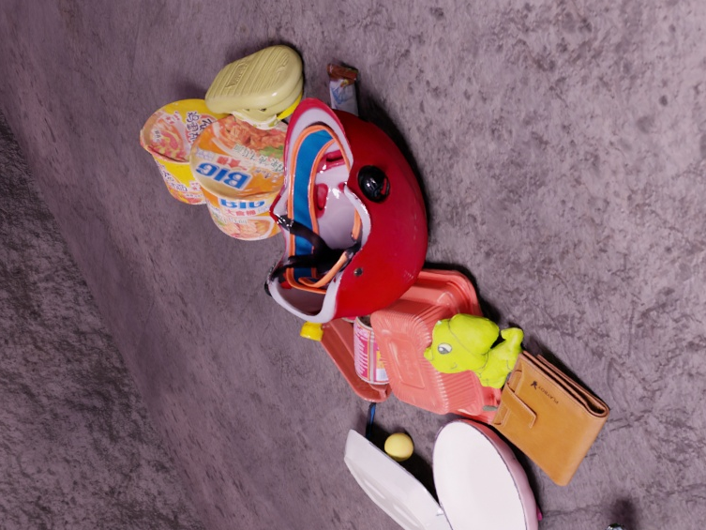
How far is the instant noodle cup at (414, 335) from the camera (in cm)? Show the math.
Edge pixels: (436, 270), (436, 413)
Physical span parallel to the image plane ≈ 16.5 cm
Apparent span = 413 − 270 = 143 px
Focal length ≈ 860 px
Distance from the camera = focal length × physical span / apparent span = 860 × 16.5 / 143 = 99.2 cm
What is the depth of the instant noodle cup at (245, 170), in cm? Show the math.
Edge pixels: (238, 119), (239, 239)
Physical span parallel to the image plane ≈ 16.5 cm
Apparent span = √((239 − 238)² + (239 − 119)²) = 120 px
Distance from the camera = focal length × physical span / apparent span = 860 × 16.5 / 120 = 118.2 cm
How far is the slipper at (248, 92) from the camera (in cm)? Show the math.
Edge pixels: (206, 93), (303, 92)
Physical span parallel to the image plane ≈ 12.6 cm
Apparent span = √((303 − 206)² + (93 − 92)²) = 97 px
Distance from the camera = focal length × physical span / apparent span = 860 × 12.6 / 97 = 111.7 cm
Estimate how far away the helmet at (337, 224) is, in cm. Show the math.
Edge pixels: (318, 99), (318, 323)
Physical span parallel to the image plane ≈ 24.8 cm
Apparent span = 323 − 99 = 224 px
Distance from the camera = focal length × physical span / apparent span = 860 × 24.8 / 224 = 95.2 cm
